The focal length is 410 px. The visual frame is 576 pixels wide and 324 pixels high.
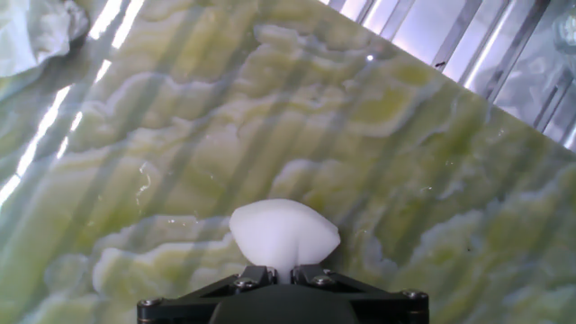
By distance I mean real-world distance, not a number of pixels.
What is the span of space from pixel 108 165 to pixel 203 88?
8.0 centimetres

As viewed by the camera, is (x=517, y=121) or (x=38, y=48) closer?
(x=38, y=48)

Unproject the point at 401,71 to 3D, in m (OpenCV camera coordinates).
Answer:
(0.074, -0.058, 0.271)

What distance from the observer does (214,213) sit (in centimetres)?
27.0

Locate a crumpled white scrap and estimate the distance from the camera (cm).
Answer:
[32, 32], 25.3 cm

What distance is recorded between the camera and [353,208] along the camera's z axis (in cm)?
26.0

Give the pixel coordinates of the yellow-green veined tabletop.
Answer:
[378,135]

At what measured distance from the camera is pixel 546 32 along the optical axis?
0.276 metres

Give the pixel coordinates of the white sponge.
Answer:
[283,236]

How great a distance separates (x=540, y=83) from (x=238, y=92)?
204 mm

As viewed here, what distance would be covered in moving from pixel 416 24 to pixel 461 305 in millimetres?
189

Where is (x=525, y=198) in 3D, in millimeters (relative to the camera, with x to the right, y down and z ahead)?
(157, 27, 274)

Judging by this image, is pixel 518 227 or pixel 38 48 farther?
pixel 518 227

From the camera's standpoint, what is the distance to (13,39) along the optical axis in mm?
253

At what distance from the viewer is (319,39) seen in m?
0.271

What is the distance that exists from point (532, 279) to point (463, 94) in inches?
5.20

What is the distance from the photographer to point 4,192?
269 millimetres

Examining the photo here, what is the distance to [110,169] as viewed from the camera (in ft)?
0.881

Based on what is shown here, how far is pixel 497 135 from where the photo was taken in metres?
0.273
